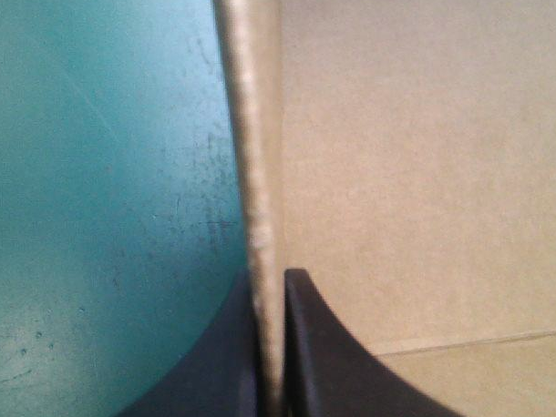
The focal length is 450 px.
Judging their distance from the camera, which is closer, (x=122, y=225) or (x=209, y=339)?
(x=209, y=339)

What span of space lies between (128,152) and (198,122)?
51mm

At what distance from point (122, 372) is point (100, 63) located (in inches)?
8.12

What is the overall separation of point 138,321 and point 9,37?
8.32 inches

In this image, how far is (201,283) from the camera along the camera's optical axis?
301 mm

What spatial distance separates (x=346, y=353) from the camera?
7.9 cm

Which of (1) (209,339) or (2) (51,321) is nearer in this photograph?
(1) (209,339)

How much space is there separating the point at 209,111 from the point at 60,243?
0.131 metres

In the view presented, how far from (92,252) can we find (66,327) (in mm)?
49

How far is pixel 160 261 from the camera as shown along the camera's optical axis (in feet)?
0.983

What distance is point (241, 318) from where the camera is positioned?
92 millimetres

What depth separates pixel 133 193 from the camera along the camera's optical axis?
301 mm

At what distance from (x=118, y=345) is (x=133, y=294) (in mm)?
33

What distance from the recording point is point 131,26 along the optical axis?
30.7 centimetres

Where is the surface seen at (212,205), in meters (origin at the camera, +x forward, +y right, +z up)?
(0.304, -0.044, 0.002)

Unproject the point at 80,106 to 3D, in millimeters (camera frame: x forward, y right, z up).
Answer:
(301, -134, 70)

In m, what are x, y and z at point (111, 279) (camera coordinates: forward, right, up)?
(0.297, -0.109, -0.047)

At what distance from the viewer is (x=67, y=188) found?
0.298 meters

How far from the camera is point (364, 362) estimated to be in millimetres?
77

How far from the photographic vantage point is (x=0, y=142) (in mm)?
296
